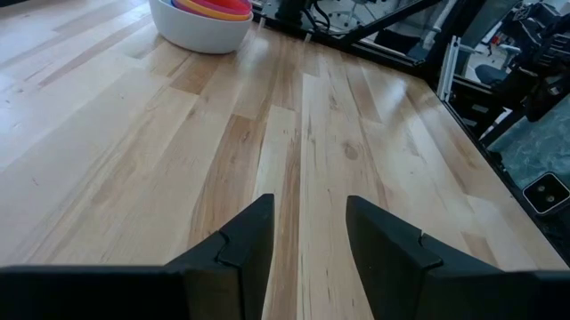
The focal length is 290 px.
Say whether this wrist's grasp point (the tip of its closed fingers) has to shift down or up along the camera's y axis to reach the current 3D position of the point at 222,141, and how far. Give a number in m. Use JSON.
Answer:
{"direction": "up", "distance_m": 0.042}

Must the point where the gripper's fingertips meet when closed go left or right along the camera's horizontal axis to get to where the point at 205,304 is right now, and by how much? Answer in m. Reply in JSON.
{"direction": "left", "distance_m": 0.022}

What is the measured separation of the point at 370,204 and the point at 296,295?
0.448 feet

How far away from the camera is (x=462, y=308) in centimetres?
4.8

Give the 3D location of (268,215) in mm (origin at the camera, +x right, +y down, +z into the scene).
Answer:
(-6, 16, 88)

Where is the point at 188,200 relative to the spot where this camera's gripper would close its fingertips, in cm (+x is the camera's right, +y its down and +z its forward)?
(-9.1, 1.1, 12.6)

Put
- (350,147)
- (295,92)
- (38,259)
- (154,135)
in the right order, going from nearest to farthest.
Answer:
(38,259) → (154,135) → (350,147) → (295,92)

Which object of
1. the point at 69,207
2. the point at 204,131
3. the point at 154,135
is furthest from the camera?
the point at 204,131

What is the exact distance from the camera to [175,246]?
0.20m

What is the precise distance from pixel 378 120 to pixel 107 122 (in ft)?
1.18

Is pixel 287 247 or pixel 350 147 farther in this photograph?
pixel 350 147

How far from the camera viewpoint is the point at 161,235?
206 mm

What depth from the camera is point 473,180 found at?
396mm

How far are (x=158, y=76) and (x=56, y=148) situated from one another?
0.514 feet

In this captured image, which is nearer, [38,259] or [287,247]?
[38,259]

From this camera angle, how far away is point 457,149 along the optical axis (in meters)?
0.45

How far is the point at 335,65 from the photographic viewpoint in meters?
0.58

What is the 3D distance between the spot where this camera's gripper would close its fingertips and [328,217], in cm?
16.3

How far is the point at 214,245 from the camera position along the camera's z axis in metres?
0.07

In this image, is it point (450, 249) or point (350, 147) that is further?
point (350, 147)

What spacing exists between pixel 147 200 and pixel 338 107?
31.1cm

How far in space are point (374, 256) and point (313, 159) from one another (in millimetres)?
245

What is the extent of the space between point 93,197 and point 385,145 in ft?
1.11

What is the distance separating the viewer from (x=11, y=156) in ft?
0.71

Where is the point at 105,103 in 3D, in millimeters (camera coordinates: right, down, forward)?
(-185, -62, 291)

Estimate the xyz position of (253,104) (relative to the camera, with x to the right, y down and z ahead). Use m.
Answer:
(-0.044, -0.077, 0.373)

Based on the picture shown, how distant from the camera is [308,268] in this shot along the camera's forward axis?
22.3cm
